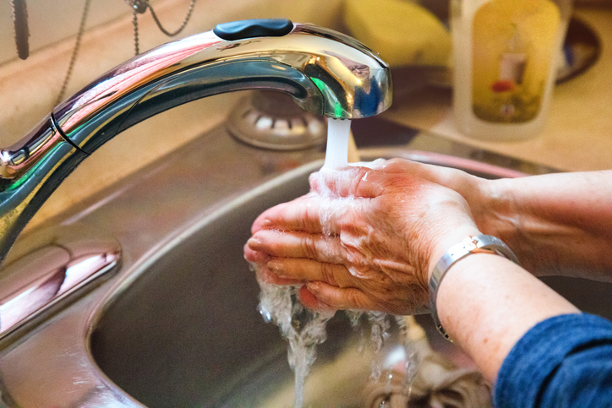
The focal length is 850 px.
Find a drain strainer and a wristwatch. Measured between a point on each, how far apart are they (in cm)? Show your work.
Drain strainer: at (275, 122), depth ≈ 76.2 cm
Wristwatch: at (460, 254), depth ≈ 49.2 cm
Difference in the image plane ≈ 15.4 cm
Depth difference = 76.2 - 49.2 = 27.0 cm
Total distance = √(difference in the image plane² + depth difference²) = √(15.4² + 27.0²) = 31.1 cm
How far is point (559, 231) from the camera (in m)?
0.602
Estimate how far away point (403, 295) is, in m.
0.576
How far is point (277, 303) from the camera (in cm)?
65.9
